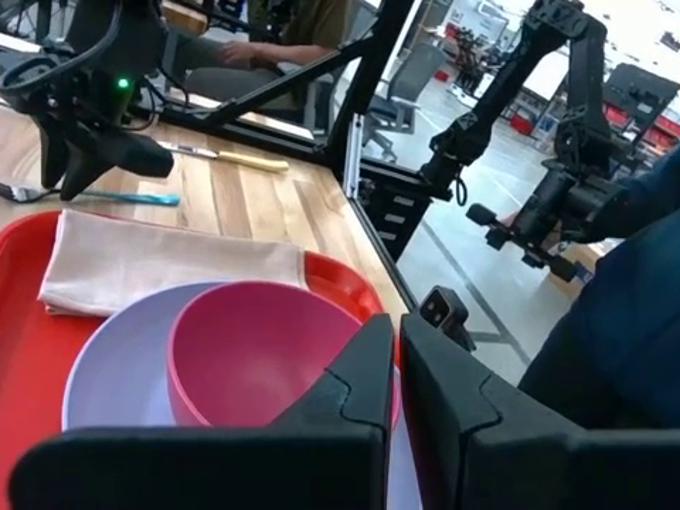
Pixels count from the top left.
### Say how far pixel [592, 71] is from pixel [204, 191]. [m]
0.537 meters

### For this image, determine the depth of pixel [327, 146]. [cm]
84.1 centimeters

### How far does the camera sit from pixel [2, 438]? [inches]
10.8 inches

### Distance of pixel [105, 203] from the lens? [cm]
50.7 centimeters

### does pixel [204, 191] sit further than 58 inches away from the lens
No

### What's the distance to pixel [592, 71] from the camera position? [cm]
59.1 centimeters

